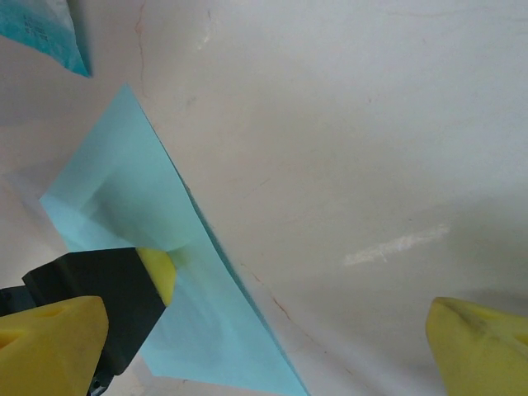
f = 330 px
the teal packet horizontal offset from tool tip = 0.124 metres to the left
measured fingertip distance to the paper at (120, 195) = 0.150 metres
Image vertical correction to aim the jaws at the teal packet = Up
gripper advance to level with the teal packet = 0.128 metres
